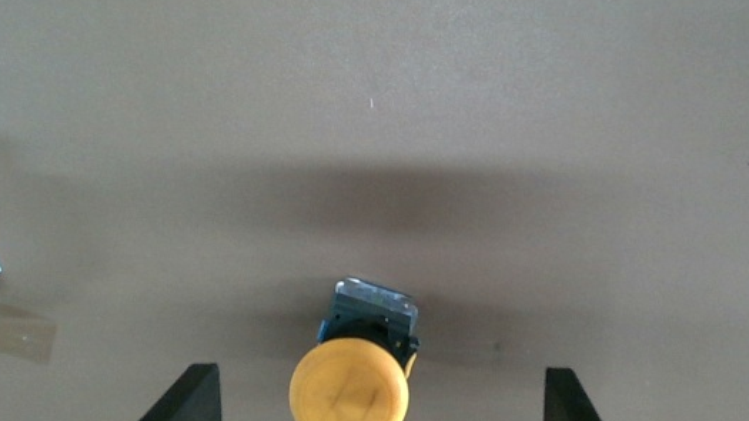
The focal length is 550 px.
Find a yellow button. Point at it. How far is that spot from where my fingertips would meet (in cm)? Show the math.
Where the fingertips would meet: pixel (388, 381), depth ≈ 16.4 cm
Yellow button: pixel (350, 386), depth ≈ 17.7 cm
Forward = object depth - fingertip depth = 17.7 - 16.4 = 1.3 cm
Right of the fingertips ≈ -1.3 cm
Down from the fingertips ≈ 0.6 cm
Total distance = √(forward² + right² + down²) = √(1.3² + (-1.3)² + 0.6²) = 1.9 cm
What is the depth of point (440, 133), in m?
0.245
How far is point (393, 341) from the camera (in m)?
0.213
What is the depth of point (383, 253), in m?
0.252
